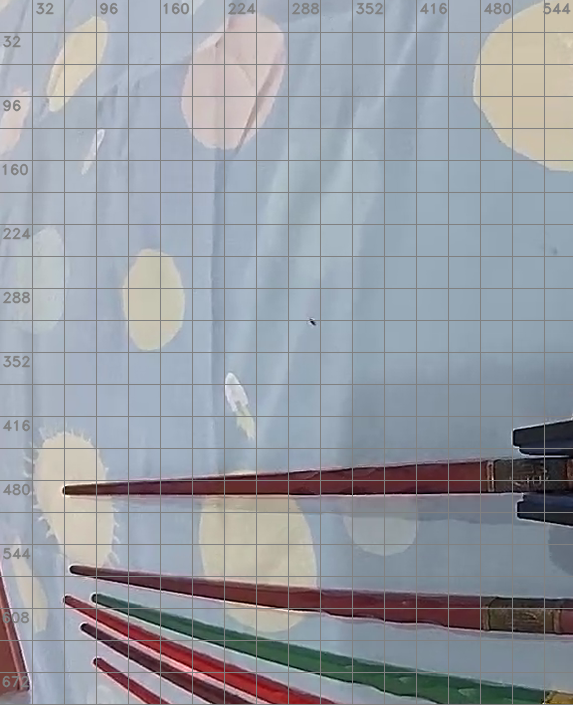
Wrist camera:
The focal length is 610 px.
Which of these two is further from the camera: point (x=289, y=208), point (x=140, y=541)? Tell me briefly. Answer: My answer is point (x=140, y=541).
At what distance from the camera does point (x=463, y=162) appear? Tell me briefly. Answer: 14.1 centimetres or so.
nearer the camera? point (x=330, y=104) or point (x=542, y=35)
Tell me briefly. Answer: The closer one is point (x=542, y=35).
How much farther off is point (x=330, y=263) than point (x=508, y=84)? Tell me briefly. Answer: Estimated 3.3 centimetres.
